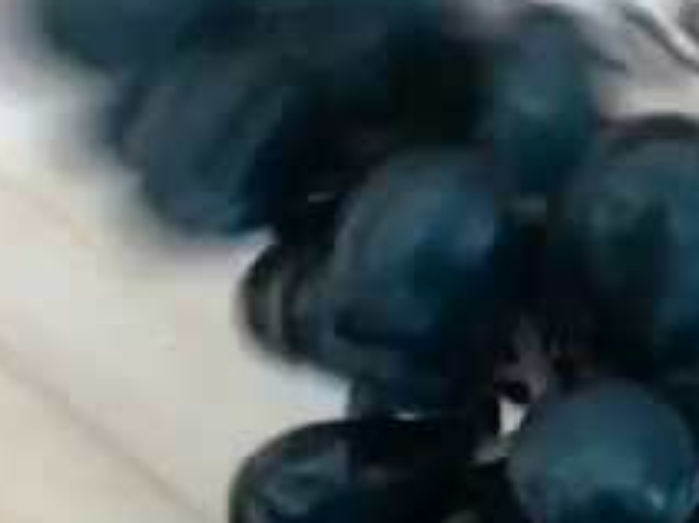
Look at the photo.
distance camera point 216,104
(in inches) 5.3 inches
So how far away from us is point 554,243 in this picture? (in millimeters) 103 millimeters
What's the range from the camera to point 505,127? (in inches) 4.4 inches
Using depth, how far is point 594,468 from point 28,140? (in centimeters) 13.2 centimeters
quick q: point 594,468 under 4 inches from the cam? Yes
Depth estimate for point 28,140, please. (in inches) 7.3 inches
